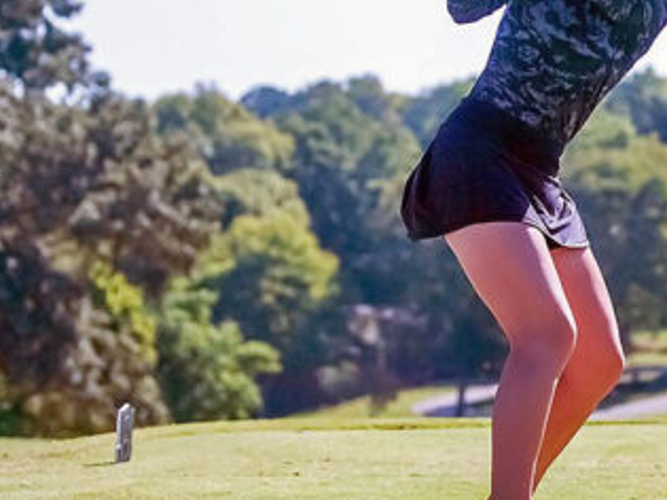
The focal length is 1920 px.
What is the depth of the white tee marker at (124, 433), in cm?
1133.6
